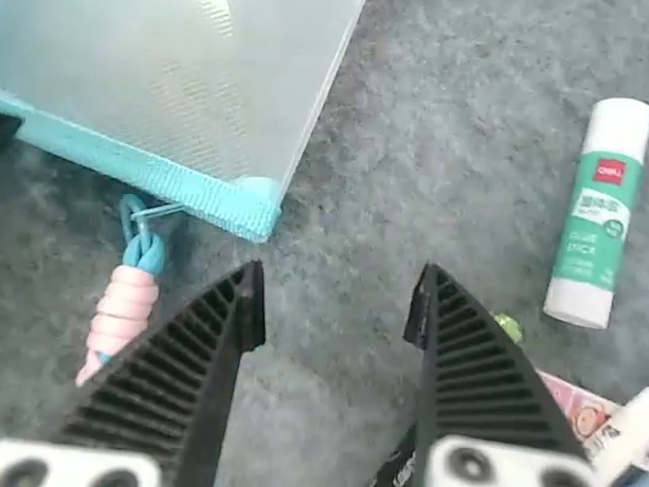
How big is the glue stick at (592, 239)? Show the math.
Actual size ≈ 8.2 cm
Edges: (574, 322), (624, 99)
Size in the image = sqrt((624 - 574)^2 + (322 - 99)^2) = 229 px
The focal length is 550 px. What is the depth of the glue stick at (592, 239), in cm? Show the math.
Depth = focal length * actual size / size in the image = 550 * 8.2 / 229 = 19.7 cm
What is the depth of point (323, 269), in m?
0.192
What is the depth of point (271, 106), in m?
0.201
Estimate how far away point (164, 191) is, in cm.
17.1
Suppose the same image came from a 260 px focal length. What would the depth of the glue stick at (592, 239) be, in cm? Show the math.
Depth = focal length * actual size / size in the image = 260 * 8.2 / 229 = 9.3 cm
